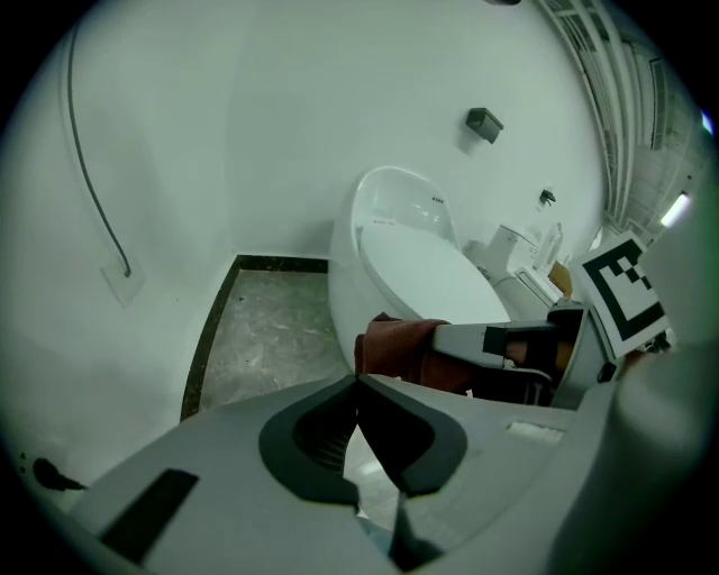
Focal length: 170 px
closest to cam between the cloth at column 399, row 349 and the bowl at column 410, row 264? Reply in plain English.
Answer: The cloth is in front.
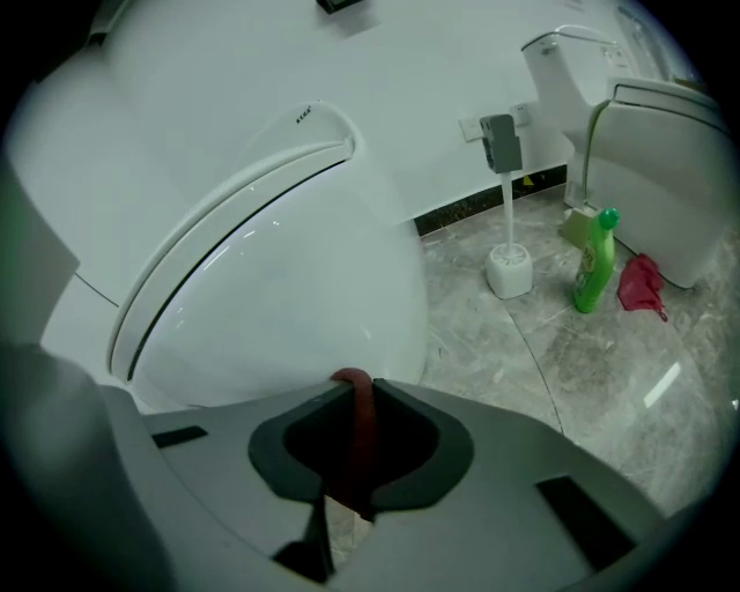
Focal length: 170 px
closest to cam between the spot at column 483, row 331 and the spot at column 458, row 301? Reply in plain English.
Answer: The spot at column 483, row 331 is in front.
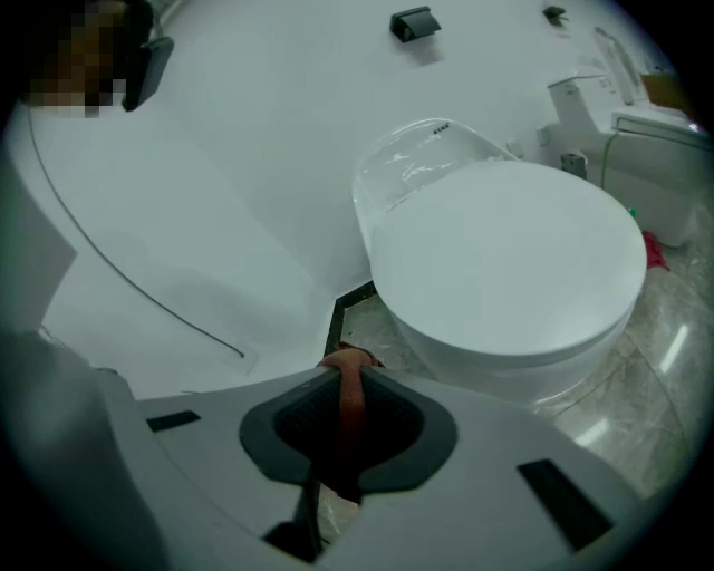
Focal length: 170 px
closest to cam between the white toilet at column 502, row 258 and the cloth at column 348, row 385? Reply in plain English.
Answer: The cloth is in front.
